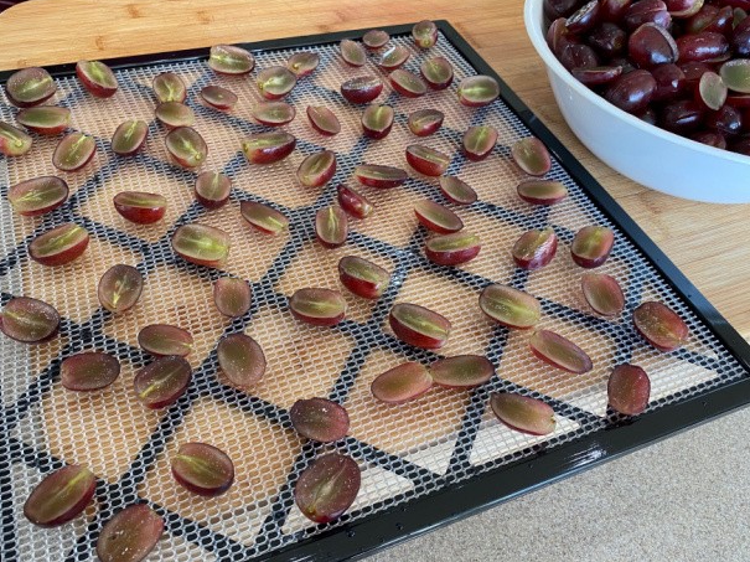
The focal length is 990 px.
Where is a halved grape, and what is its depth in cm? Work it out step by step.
Position in the image: (60, 496)
Edges: (27, 519), (93, 474)
Apparent size = sqrt((93 - 27)^2 + (519 - 474)^2) = 80 px
Actual size: about 3.0 cm
Depth = focal length * actual size / apparent size = 990 * 3.0 / 80 = 37.1 cm
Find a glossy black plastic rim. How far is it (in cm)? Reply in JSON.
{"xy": [346, 535], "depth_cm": 38.5}
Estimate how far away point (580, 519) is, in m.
0.534
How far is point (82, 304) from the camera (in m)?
0.449
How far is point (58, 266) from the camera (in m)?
0.463
